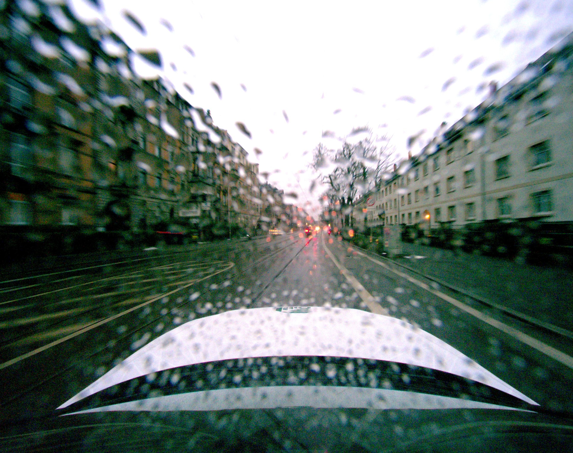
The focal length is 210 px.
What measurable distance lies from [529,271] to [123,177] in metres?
28.1

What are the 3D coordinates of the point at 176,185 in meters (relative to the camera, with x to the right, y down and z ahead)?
(-14.76, -5.06, 27.80)

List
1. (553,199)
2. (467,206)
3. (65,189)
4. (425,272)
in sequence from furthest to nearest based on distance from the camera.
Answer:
(467,206) → (65,189) → (553,199) → (425,272)

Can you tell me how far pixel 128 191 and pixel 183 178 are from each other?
9897mm

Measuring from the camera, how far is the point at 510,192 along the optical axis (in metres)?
15.4

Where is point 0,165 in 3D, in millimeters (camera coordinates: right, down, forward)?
(-17058, -3471, 12588)

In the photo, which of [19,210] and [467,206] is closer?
[19,210]

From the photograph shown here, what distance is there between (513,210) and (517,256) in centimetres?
1030

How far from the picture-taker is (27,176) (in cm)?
1392

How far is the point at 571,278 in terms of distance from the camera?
541 centimetres

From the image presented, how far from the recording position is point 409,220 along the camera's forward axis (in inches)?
1317

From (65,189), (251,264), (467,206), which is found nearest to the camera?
(251,264)

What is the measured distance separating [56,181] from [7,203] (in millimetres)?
2939

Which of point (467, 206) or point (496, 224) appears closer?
point (496, 224)

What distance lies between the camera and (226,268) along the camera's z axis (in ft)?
27.6

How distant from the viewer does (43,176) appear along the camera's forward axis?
1454 centimetres

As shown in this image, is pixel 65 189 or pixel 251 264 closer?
pixel 251 264

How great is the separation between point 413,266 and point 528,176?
529 inches

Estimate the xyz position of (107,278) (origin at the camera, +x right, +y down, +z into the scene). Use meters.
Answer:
(-5.72, 1.64, 6.72)

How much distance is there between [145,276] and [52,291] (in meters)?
2.02

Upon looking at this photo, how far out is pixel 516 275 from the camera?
600 cm

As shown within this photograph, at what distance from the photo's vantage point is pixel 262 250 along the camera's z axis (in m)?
50.3

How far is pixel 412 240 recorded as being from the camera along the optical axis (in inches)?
695
